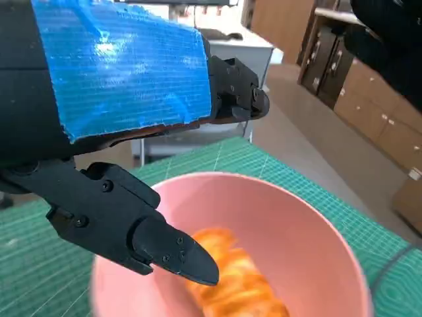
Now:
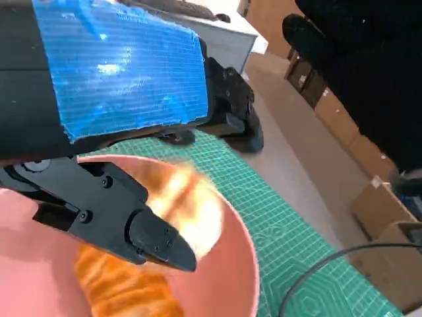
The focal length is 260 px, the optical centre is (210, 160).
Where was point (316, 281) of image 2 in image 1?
[396, 271]
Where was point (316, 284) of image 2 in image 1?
[396, 274]
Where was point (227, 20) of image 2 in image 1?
[240, 37]
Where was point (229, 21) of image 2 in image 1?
[241, 38]
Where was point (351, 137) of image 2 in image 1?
[378, 131]
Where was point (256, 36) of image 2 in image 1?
[272, 48]
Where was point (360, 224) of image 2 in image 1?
[405, 219]
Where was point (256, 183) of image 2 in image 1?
[309, 186]
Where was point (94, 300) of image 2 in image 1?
[206, 302]
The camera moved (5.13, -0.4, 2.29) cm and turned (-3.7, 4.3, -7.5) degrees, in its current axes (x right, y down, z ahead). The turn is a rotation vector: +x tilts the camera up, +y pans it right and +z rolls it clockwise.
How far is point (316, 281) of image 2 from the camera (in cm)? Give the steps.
Match in image 1: (396, 271)
Lens distortion: small
Without the rotation = (396, 271) rotated by (3.7, -4.3, 7.5) degrees = (350, 267)
Disparity in x = 350 - 316 = 34 px
Pixels from centre = 350 - 210 = 140 px
Depth = (focal length * move right - pixels from centre * move ahead) / disparity = (260 * 5.13 - 140 * 2.29) / 34 = (1333.8 - 320.6) / 34 = 1013.2 / 34 = 29.8 cm
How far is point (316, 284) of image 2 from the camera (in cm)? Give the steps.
Match in image 1: (396, 274)
Lens distortion: small
Without the rotation = (396, 274) rotated by (3.7, -4.3, 7.5) degrees = (350, 270)
Disparity in x = 350 - 316 = 34 px
Pixels from centre = 350 - 210 = 140 px
Depth = (focal length * move right - pixels from centre * move ahead) / disparity = (260 * 5.13 - 140 * 2.29) / 34 = (1333.8 - 320.6) / 34 = 1013.2 / 34 = 29.8 cm
